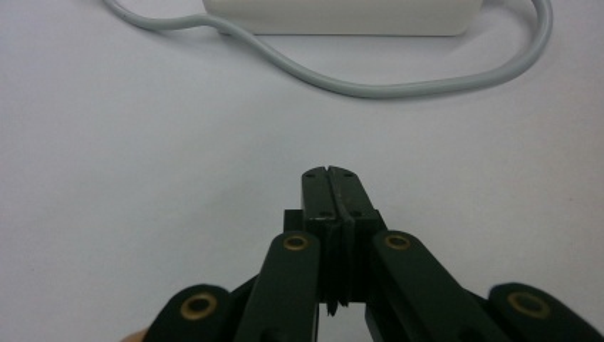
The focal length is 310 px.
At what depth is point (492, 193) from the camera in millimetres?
157

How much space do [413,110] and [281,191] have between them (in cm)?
8.9

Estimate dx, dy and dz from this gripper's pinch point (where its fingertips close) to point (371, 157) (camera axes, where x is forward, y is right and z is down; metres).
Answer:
(0.056, 0.028, -0.014)

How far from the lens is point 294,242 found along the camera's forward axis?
7.5cm

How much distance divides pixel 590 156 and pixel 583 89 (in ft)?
0.142

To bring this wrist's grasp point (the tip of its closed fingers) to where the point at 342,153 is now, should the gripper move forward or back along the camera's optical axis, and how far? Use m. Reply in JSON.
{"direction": "forward", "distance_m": 0.058}

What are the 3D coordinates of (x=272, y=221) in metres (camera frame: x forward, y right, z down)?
(0.159, -0.014, 0.026)

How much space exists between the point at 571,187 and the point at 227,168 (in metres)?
0.180

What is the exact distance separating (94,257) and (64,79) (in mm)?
129

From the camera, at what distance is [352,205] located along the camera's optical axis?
0.086 m

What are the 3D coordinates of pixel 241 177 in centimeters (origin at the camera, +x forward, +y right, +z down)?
(17.0, -3.2, 0.4)

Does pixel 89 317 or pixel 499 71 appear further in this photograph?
pixel 499 71

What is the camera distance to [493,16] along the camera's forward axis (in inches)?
7.79

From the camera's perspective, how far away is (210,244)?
15.7cm

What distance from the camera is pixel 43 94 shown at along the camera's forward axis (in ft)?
0.668

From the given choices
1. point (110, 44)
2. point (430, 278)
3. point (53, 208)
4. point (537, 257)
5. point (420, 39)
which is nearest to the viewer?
point (430, 278)

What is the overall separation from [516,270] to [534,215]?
0.029m

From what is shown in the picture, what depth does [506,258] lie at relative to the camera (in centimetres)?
14.5

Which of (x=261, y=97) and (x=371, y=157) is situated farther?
(x=261, y=97)

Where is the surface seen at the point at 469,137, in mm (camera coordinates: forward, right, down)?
(169, 93, -18)

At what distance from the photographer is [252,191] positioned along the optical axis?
0.545 ft

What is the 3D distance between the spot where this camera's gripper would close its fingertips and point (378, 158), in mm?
65

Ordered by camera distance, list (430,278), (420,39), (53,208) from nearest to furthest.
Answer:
(430,278) < (53,208) < (420,39)

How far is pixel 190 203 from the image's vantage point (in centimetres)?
16.6

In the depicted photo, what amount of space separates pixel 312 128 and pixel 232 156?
4.8 centimetres

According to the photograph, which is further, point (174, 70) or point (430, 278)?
point (174, 70)

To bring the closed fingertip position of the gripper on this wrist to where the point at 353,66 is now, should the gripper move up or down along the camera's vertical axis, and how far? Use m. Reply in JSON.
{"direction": "up", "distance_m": 0.071}
